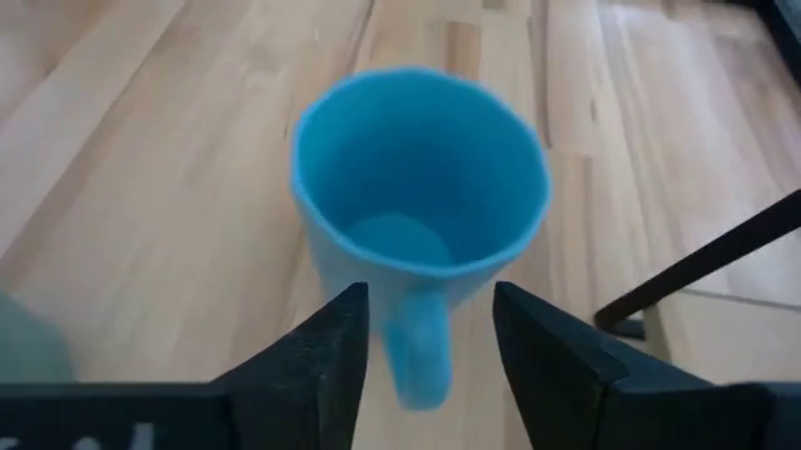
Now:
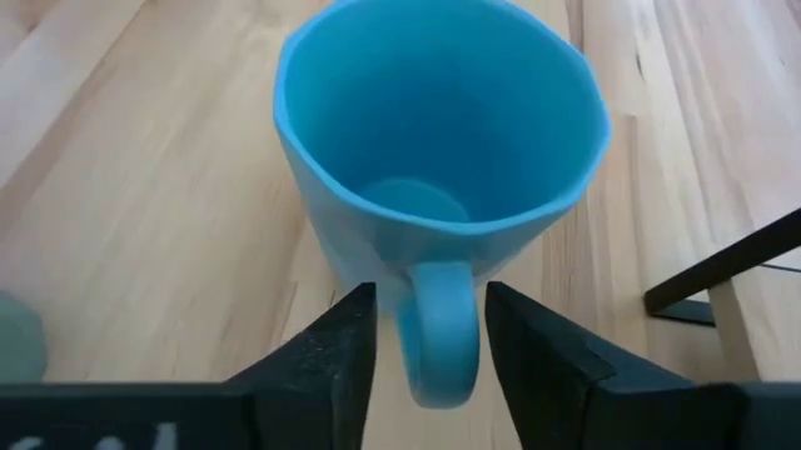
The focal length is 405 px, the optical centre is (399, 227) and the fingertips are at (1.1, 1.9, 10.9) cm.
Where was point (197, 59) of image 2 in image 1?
[203, 101]
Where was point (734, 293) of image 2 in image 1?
[659, 314]
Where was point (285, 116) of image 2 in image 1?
[298, 177]
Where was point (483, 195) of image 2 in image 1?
[458, 232]
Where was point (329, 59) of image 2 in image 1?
[334, 129]
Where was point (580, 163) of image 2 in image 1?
[529, 215]
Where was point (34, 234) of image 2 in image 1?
[60, 261]
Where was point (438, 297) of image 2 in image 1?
[423, 322]
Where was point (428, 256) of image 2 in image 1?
[411, 292]
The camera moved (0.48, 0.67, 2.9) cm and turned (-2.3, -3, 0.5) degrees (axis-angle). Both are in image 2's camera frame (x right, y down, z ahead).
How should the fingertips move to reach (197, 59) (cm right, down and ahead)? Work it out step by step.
Same point in image 1: (203, 101)
Lens distortion: small
With the camera's turn undone = (203, 101) rotated by (2.3, 3, -0.5) degrees = (225, 88)
Disparity in y = 88 - 59 = 29 px
Pixels from centre = 88 - 227 = -139 px
Depth = (focal length * move down - pixels from centre * move ahead) / disparity = (405 * 0.67 - (-139) * 2.9) / 29 = (271.35 - (-403.1)) / 29 = 674.45 / 29 = 23.3 cm
Right of the camera ~ -11.8 cm
Down from the camera ~ -9.8 cm
Offset = (right, down, depth) - fingertips = (-11.8, -9.8, 23.3) - (1.1, 1.9, 10.9) = (-12.9, -11.7, 12.4) cm
Between the fingers? no
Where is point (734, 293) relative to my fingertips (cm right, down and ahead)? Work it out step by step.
Same point in image 1: (659, 314)
Lens distortion: small
With the camera's turn undone = (659, 314) rotated by (2.3, 3, -0.5) degrees = (689, 298)
Disparity in x = 689 - 734 = -45 px
Pixels from centre = 689 - 399 = 290 px
Depth = (focal length * move right - pixels from centre * move ahead) / disparity = (405 * 0.48 - 290 * 2.9) / (-45) = (194.4 - 841) / (-45) = -646.6 / (-45) = 14.4 cm
Right of the camera ~ 12.1 cm
Down from the camera ~ 2.4 cm
Offset = (right, down, depth) - fingertips = (12.1, 2.4, 14.4) - (1.1, 1.9, 10.9) = (11.0, 0.5, 3.5) cm
Between the fingers? no
